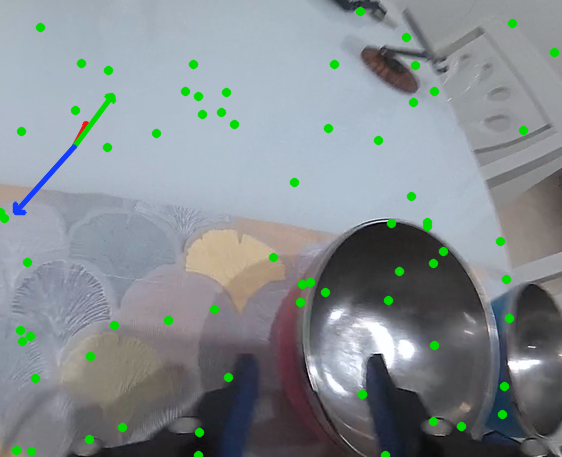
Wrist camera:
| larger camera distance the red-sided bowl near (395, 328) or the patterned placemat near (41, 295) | the red-sided bowl |
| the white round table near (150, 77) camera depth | 0.230 m |
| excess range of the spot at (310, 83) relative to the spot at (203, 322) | 0.144 m |
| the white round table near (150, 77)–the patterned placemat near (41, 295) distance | 0.179 m |
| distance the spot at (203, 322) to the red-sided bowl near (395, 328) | 0.104 m |
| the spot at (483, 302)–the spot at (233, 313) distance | 0.132 m |
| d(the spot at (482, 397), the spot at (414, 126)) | 0.300 m |
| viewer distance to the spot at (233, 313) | 0.166 m |
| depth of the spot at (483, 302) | 0.151 m |
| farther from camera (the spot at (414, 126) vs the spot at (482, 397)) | the spot at (414, 126) |
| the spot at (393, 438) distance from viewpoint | 0.071 m |
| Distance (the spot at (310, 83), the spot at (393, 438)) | 0.303 m |
